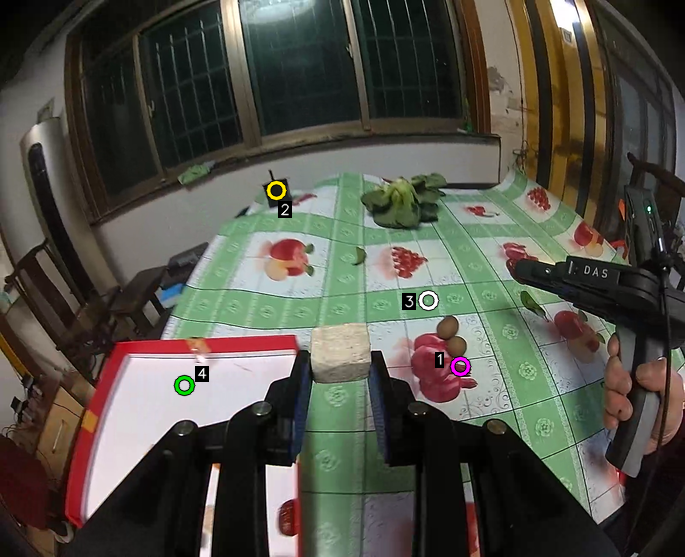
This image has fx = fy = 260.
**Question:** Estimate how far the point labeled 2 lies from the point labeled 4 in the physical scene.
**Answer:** 44.5 centimeters.

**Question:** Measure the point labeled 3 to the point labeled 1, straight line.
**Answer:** 10.5 centimeters.

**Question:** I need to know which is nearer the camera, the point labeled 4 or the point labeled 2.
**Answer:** The point labeled 4.

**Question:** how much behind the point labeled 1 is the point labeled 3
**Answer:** 8.3 centimeters.

